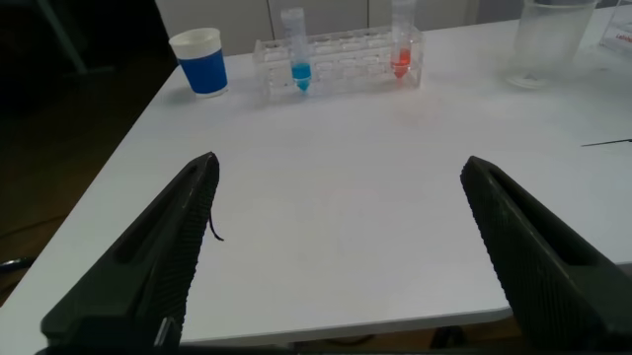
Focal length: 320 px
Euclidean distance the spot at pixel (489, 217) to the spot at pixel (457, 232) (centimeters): 19
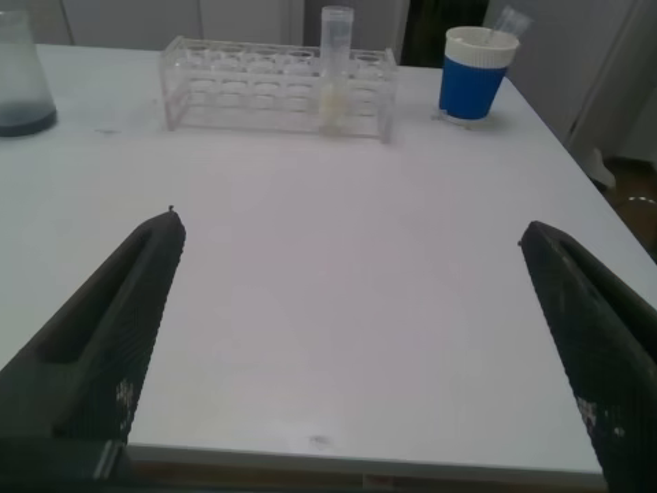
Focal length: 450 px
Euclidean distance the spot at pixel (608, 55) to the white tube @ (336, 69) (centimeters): 136
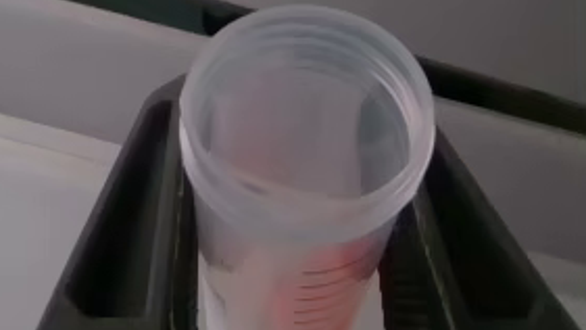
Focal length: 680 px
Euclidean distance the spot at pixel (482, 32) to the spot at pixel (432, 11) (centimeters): 12
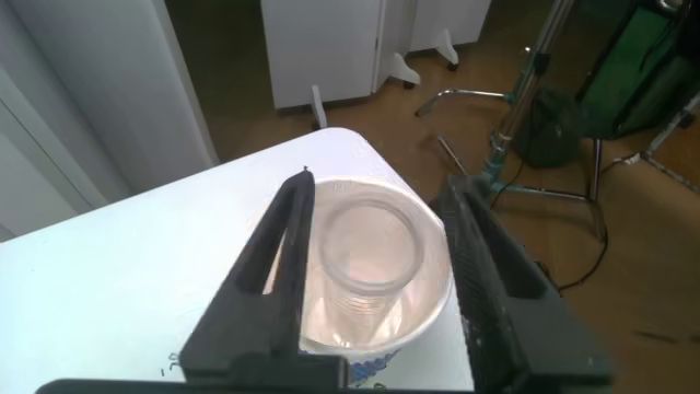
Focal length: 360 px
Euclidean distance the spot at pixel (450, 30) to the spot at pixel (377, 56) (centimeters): 58
